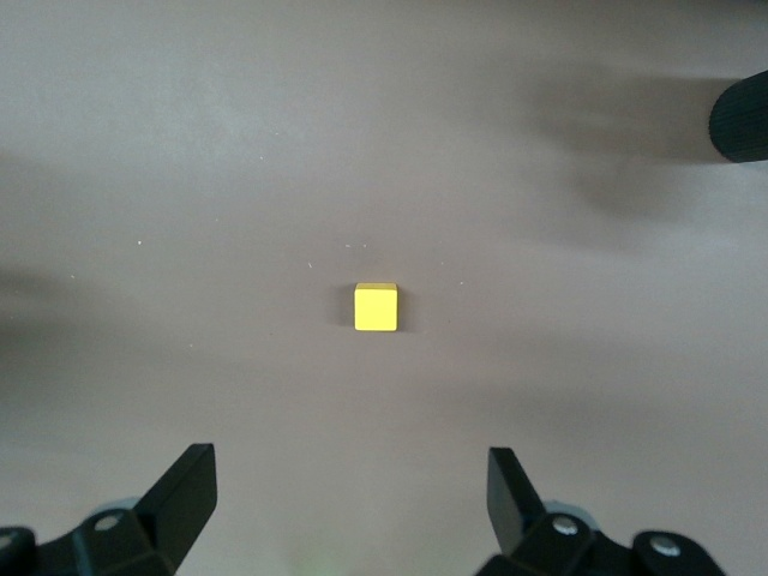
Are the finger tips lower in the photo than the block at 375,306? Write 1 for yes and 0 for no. 1
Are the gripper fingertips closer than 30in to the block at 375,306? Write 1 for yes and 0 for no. 1
